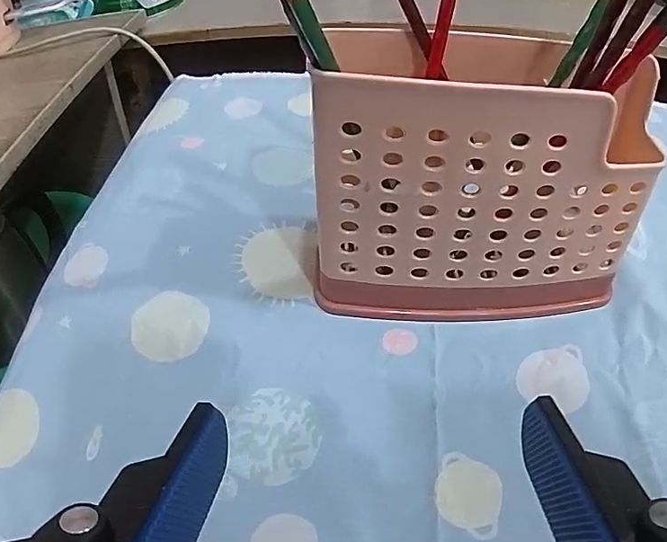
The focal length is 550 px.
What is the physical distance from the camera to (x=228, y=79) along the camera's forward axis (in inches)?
20.66

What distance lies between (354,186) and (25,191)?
20.14 inches

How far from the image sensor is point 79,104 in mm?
657

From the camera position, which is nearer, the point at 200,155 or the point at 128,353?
the point at 128,353

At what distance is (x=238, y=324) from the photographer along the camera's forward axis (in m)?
0.309

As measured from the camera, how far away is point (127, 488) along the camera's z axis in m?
0.082

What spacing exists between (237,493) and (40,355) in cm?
15.3

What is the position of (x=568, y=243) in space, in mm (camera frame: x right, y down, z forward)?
(125, -15, 277)

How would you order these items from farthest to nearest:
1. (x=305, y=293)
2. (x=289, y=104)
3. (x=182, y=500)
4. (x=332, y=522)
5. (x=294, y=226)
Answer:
(x=289, y=104) > (x=294, y=226) > (x=305, y=293) > (x=332, y=522) > (x=182, y=500)

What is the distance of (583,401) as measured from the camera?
0.266 m

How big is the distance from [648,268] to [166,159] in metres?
0.369

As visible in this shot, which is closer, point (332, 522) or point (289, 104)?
point (332, 522)

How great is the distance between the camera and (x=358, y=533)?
9.03 inches

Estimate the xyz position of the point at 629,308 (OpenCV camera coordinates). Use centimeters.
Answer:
(18.2, 2.4, 30.6)

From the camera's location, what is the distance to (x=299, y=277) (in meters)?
0.333

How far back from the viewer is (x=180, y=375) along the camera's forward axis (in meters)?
0.288

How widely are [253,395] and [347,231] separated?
97 mm

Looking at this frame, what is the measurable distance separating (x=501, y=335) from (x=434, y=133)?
5.07 inches

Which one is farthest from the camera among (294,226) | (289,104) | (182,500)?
(289,104)

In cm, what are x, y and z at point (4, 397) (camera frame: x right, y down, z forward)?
(-19.6, 7.5, 28.1)

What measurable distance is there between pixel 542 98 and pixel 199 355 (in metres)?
0.217

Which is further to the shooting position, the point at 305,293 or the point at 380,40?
the point at 305,293

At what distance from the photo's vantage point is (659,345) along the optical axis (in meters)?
0.285
